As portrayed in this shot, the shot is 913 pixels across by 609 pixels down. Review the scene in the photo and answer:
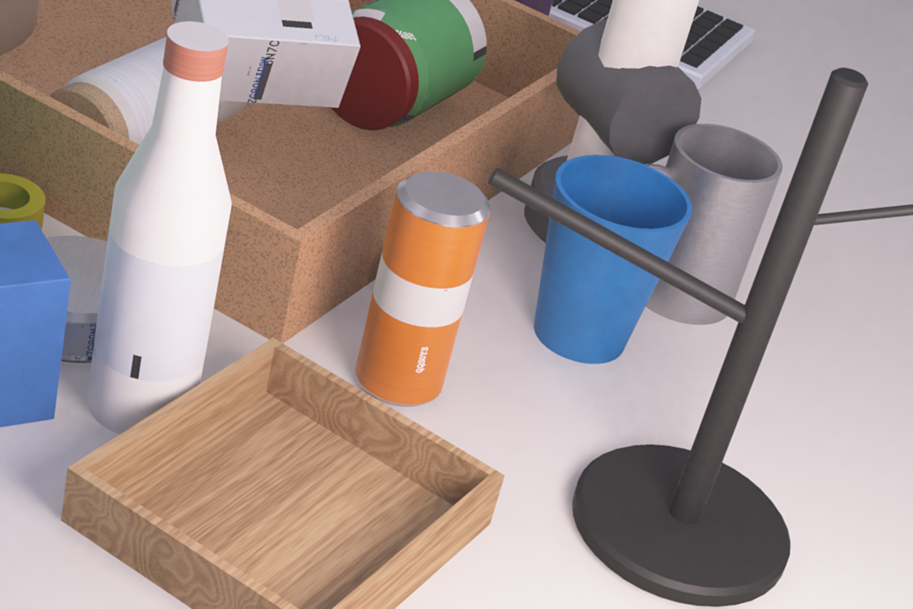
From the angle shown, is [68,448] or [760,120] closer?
[68,448]

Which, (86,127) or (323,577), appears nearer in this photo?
(323,577)

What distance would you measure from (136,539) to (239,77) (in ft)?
1.293

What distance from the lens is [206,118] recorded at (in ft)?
2.991

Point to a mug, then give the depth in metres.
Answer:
(716,213), 1.168 metres

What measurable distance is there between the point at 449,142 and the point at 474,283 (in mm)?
93

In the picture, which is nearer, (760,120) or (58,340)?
(58,340)

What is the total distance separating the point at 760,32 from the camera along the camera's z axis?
1.632m

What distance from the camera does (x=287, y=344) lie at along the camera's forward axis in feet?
3.614

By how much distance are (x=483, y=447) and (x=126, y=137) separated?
1.019 ft

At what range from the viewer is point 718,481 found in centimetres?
105.9

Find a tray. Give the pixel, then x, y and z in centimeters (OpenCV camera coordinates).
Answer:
(281,493), at (-9.4, 10.1, 98.6)

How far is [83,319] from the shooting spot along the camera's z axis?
1.024m

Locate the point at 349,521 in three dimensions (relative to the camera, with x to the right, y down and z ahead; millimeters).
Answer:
(-57, 115, 979)

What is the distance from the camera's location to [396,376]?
1059 millimetres

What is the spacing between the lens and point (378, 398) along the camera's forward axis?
1.072 meters

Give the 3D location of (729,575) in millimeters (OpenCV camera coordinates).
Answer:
(147, 146, 993)

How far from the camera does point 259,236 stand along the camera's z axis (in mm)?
1072

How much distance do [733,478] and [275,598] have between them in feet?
1.029
